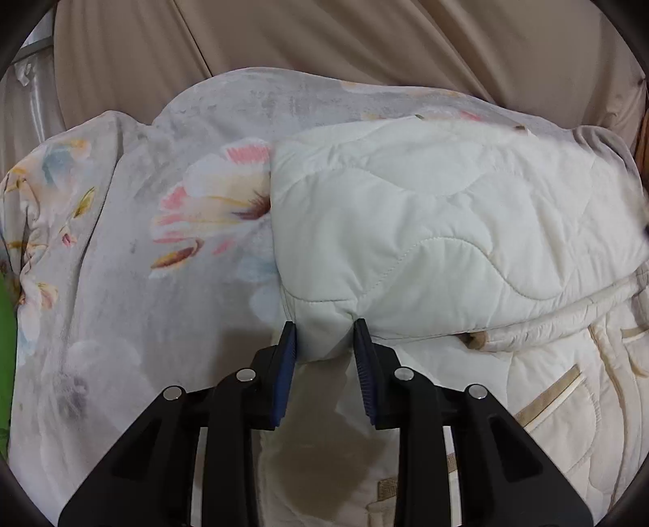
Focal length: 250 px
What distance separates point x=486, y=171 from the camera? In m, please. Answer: Estimated at 0.180 meters.
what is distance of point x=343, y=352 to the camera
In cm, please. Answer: Its depth is about 13.1 centimeters.
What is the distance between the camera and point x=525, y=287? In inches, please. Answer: 4.6 inches.
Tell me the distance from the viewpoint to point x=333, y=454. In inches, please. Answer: 4.0 inches or so.
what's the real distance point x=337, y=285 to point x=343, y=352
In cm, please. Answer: It comes to 3.7 centimeters.
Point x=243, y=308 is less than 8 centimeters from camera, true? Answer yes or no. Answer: no
